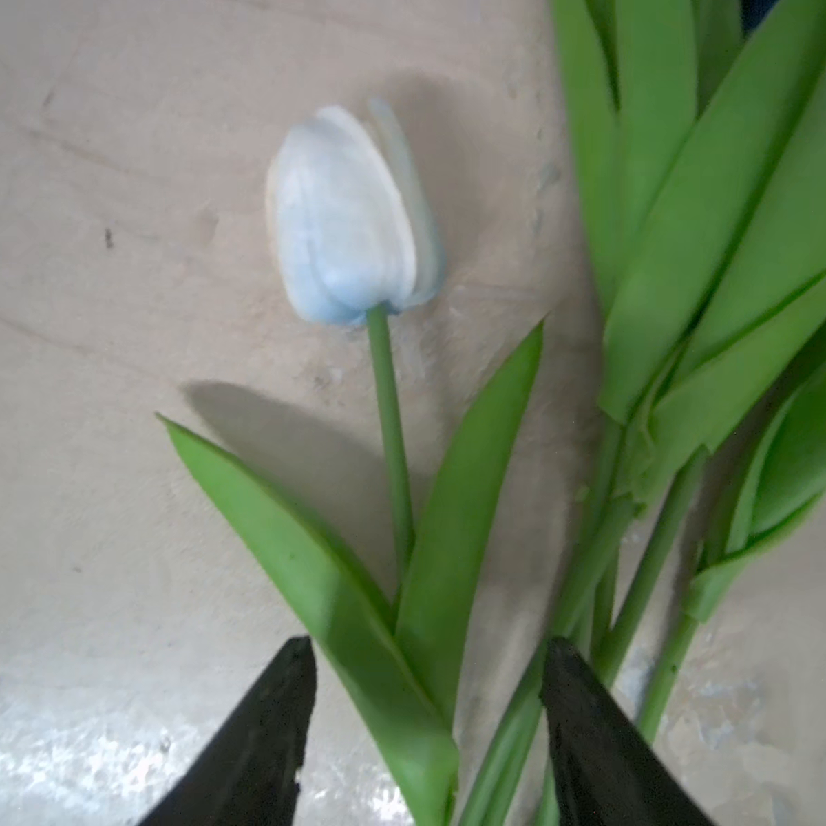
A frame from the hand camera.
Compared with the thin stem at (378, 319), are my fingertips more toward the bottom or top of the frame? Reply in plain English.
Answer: The fingertips are nearer the bottom of the frame than the thin stem at (378, 319).
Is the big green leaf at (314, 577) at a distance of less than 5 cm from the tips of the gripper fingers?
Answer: yes
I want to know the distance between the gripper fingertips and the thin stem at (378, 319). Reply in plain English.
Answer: Distance from the claw tips to the thin stem at (378, 319) is estimated at 7.0 cm.
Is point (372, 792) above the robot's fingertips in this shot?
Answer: No.
